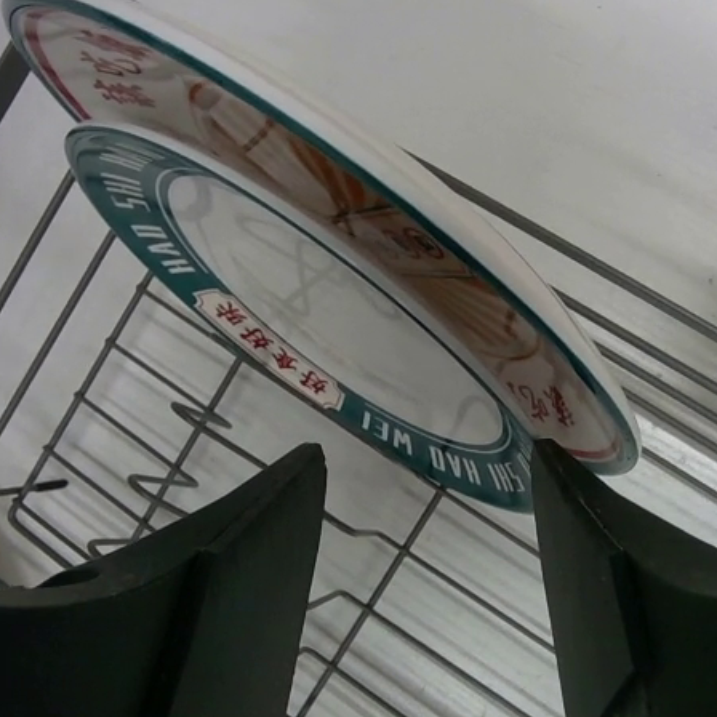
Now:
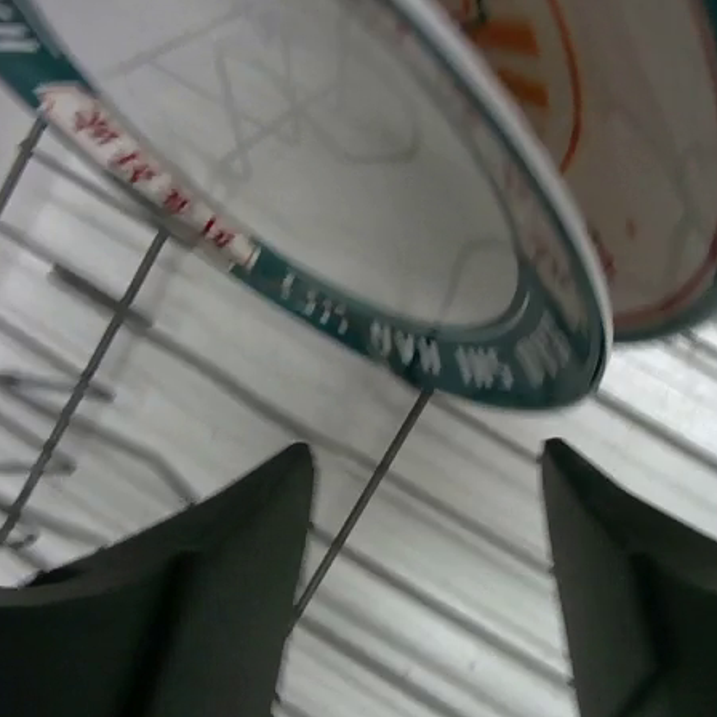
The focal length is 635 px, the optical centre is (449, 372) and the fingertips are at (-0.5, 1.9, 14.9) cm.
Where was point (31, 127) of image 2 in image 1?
[145, 274]
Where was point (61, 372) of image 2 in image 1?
[155, 459]
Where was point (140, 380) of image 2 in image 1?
[218, 468]
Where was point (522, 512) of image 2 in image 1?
[521, 588]
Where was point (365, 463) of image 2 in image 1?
[393, 541]
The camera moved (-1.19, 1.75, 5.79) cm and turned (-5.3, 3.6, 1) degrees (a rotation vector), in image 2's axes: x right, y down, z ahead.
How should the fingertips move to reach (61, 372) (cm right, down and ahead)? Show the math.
Match in image 1: (155, 459)
Lens distortion: small
With the camera's turn undone = (155, 459) rotated by (5.3, -3.6, -1) degrees = (109, 407)
Disparity in x = 109 - 61 = 48 px
Pixels from centre = 109 - 449 = -340 px
Depth = (focal length * move right - pixels from centre * move ahead) / disparity = (635 * (-1.19) - (-340) * 5.79) / 48 = (-755.65 - (-1968.6)) / 48 = 1212.95 / 48 = 25.3 cm
Right of the camera ~ -15.7 cm
Down from the camera ~ 0.0 cm
From the fingertips = (right, down, depth) - fingertips = (-15.7, 0.0, 25.3) - (-0.5, 1.9, 14.9) = (-15.2, -1.9, 10.4) cm
Is that point where the fingertips would close? no
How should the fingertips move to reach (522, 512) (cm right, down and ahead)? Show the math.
Match in image 1: (521, 588)
Lens distortion: small
With the camera's turn undone = (521, 588) rotated by (5.3, -3.6, -1) degrees = (483, 522)
Disparity in x = 483 - 522 = -39 px
Pixels from centre = 483 - 449 = 34 px
Depth = (focal length * move right - pixels from centre * move ahead) / disparity = (635 * (-1.19) - 34 * 5.79) / (-39) = (-755.65 - 196.86) / (-39) = -952.51 / (-39) = 24.4 cm
Right of the camera = (x - centre x) * depth / focal length = (522 - 449) * 24.4 / 635 = 2.8 cm
Down from the camera = (y - centre y) * depth / focal length = (512 - 372) * 24.4 / 635 = 5.4 cm
From the fingertips = (right, down, depth) - fingertips = (2.8, 5.4, 24.4) - (-0.5, 1.9, 14.9) = (3.3, 3.5, 9.5) cm
Is that point where the fingertips would close? no
